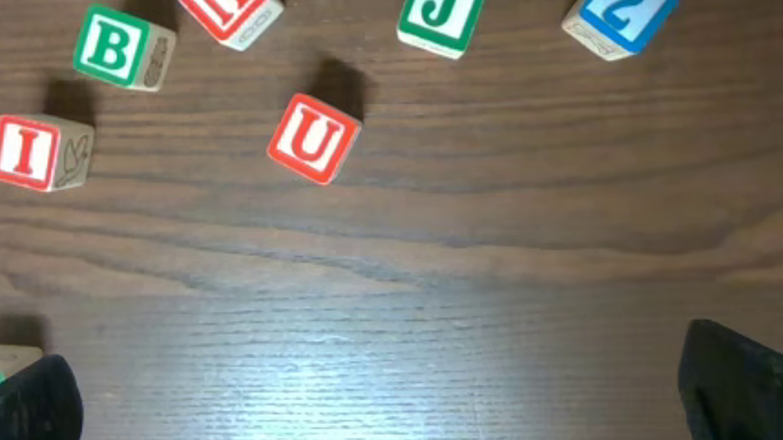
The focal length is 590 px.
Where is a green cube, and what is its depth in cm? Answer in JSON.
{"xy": [444, 2], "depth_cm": 24.3}
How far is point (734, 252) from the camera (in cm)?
27.0
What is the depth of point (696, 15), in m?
0.263
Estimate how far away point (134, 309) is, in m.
0.298
